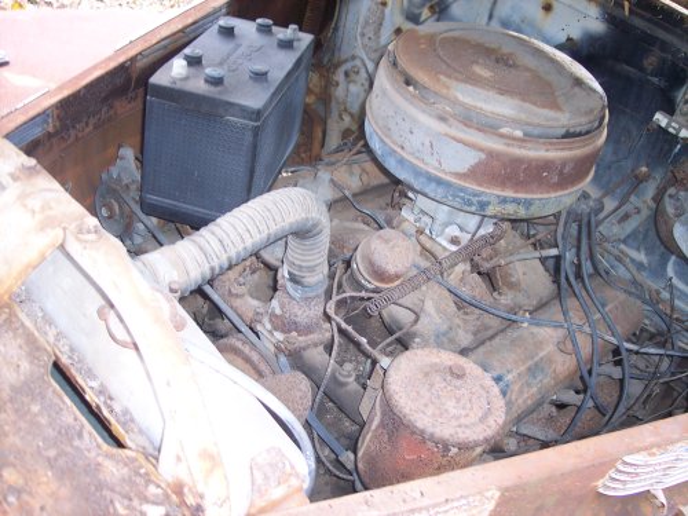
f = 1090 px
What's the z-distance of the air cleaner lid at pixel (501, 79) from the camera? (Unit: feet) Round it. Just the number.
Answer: 4
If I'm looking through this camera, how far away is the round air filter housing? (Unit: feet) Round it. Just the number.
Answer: 4
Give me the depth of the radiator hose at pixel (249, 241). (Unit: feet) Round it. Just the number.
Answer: 4
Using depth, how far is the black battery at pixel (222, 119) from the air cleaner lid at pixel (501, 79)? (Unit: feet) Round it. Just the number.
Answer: 1
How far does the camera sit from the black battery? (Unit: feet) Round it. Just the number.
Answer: 4
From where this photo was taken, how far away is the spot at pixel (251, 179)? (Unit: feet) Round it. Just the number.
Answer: 5
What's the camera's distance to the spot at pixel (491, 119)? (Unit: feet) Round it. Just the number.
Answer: 4
